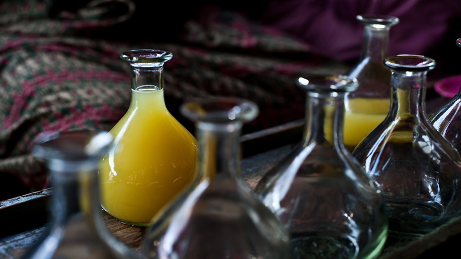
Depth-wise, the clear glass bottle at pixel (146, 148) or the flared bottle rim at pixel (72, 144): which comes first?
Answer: The flared bottle rim is closer.
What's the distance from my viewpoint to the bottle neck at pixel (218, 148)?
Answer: It's roughly 0.60 metres from the lens.
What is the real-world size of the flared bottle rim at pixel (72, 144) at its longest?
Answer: It measures roughly 0.05 metres.
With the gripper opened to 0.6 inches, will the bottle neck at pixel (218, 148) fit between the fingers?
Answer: No
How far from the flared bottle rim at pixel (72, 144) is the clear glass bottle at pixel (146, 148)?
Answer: I get 0.20 metres.
